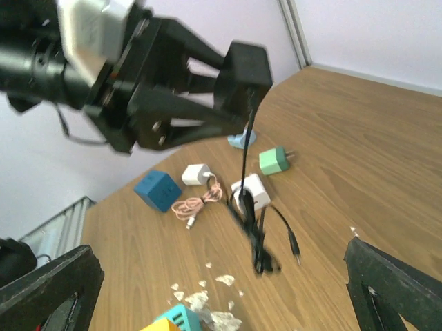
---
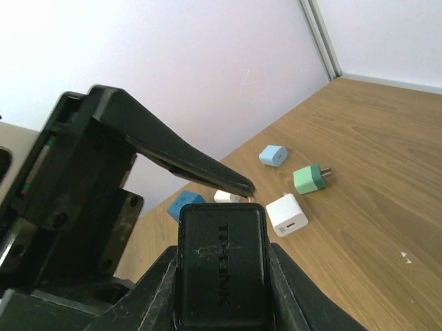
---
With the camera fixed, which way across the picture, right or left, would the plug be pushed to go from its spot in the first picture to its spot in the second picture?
Right.
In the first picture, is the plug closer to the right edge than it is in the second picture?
No.
